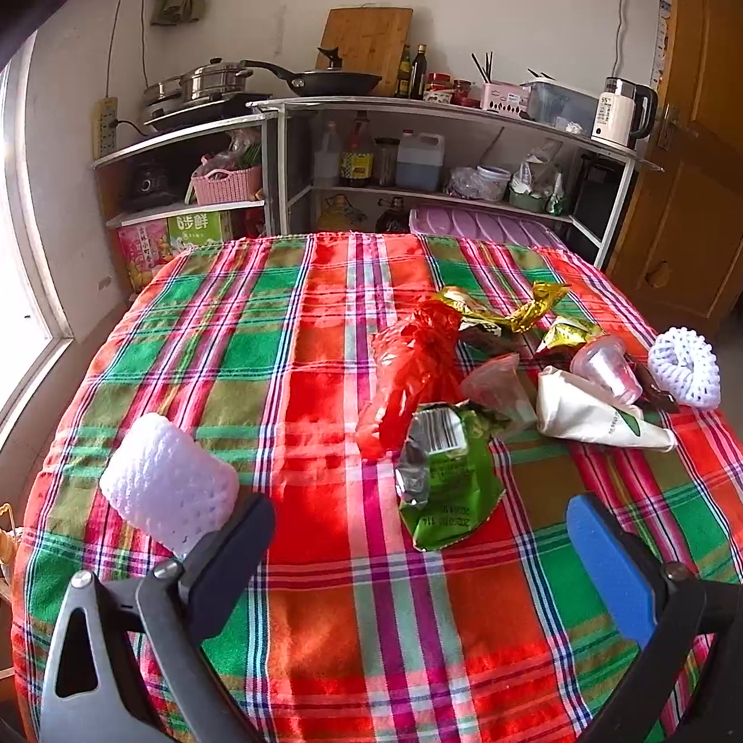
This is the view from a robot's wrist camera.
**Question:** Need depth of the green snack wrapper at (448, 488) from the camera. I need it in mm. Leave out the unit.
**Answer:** 152

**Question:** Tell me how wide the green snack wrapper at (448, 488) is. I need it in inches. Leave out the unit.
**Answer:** 1.8

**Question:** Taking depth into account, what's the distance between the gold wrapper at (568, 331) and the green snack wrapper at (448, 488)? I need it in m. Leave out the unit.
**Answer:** 0.156

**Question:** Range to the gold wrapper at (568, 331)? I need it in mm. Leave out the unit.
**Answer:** 238

